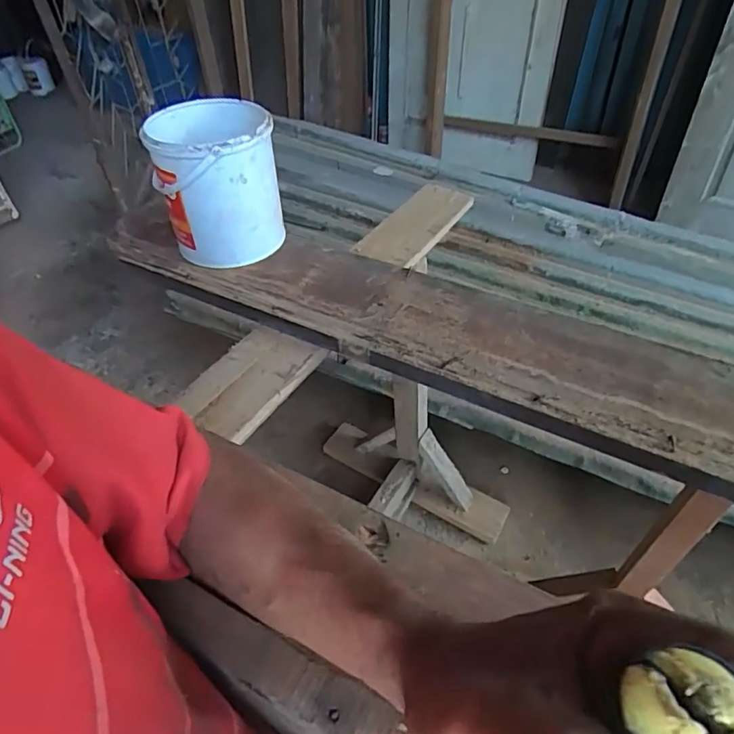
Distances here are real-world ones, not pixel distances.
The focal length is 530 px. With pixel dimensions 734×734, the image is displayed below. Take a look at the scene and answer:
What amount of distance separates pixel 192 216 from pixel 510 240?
1.283 m

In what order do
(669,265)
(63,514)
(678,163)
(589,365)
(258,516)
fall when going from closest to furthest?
(63,514)
(258,516)
(589,365)
(669,265)
(678,163)

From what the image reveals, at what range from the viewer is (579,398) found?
0.630 m

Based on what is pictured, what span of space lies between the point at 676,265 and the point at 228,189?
1563 mm

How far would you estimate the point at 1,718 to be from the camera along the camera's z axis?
0.137 meters

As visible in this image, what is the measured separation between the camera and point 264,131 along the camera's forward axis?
2.403 feet

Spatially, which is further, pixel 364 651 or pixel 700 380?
pixel 700 380

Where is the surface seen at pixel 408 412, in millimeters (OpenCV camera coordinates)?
(106, 116, 1351)

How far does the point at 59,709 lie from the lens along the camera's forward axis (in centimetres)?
15.3

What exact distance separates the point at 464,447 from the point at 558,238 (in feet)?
2.603

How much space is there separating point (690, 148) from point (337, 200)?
153.7cm

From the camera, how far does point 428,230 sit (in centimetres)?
94.3

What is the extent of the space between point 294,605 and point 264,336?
52.9 cm

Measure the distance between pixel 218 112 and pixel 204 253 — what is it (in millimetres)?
205

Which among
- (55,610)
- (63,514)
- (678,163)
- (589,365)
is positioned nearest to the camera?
(55,610)

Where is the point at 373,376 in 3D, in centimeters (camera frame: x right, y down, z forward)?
(1.8, 2.8, 149.9)

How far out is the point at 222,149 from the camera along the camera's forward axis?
0.693 meters

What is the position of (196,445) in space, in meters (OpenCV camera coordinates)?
(-0.107, 0.049, 0.333)

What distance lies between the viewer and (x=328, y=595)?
9.65 inches

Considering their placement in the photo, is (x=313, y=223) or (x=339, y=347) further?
(x=313, y=223)

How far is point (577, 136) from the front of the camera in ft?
8.479

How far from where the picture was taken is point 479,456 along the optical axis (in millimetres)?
1633

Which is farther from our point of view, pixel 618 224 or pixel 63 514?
pixel 618 224
